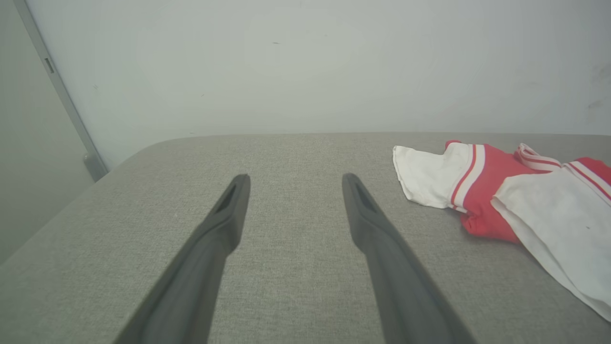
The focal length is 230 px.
Prompt: how far between the garment at (501, 196) and point (354, 80)
Tell me briefly.
Response: Around 0.444 m, point to point.

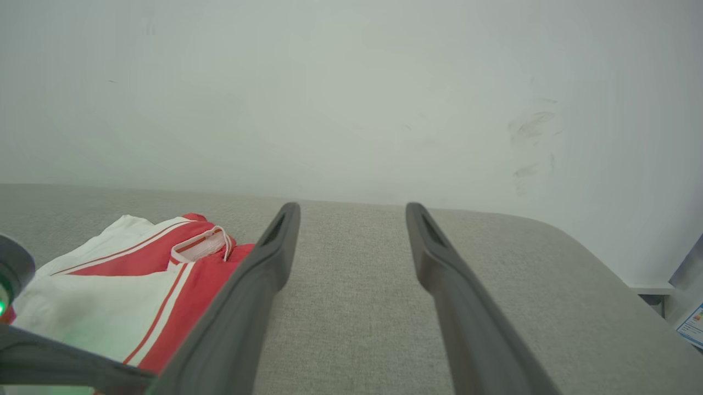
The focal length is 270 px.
Prompt: how far between the garment at (137, 274) and the pale wall at (351, 99)
Tell me briefly.
Response: Around 0.432 m, point to point.

